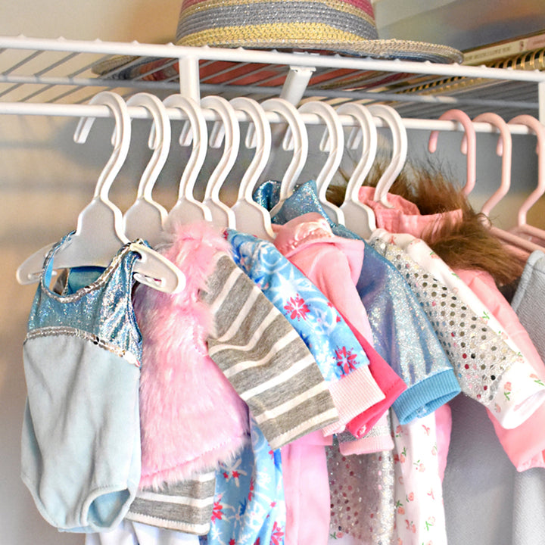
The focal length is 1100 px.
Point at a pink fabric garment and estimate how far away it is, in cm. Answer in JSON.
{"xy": [183, 370], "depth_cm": 63.6}
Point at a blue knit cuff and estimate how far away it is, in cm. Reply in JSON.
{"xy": [426, 396], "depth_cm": 66.3}
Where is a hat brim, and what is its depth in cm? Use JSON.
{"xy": [325, 48], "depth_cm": 75.9}
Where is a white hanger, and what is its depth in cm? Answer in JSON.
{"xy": [106, 219], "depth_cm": 67.9}
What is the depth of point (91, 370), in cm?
64.3
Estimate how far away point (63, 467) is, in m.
0.65
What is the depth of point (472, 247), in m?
0.72
